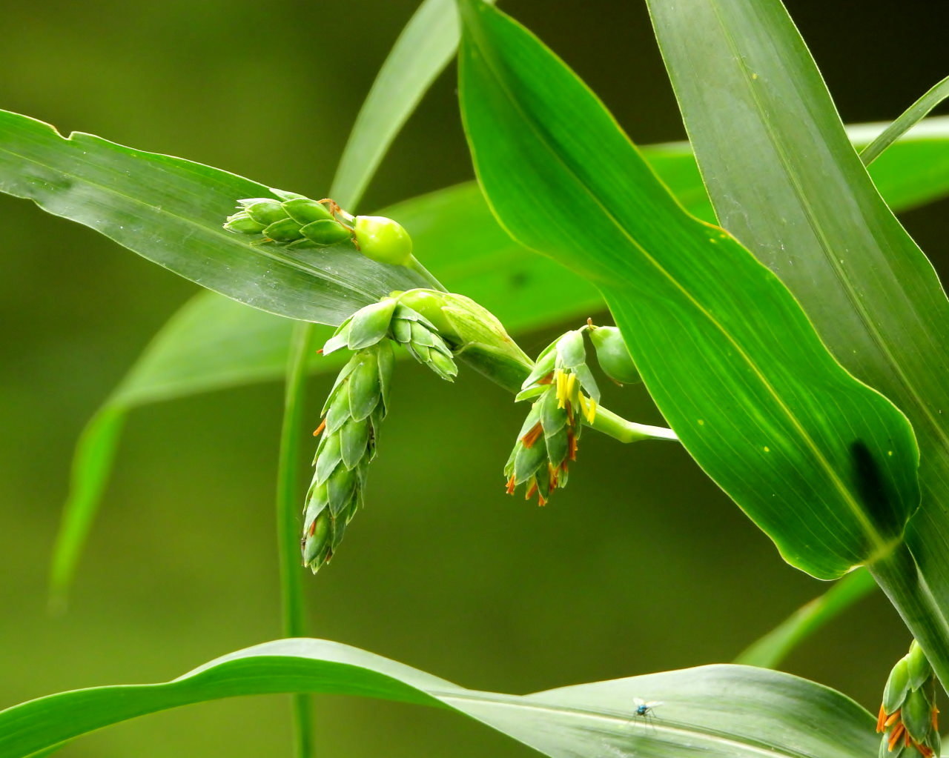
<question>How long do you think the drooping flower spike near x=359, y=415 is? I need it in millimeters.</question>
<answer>39 millimetres</answer>
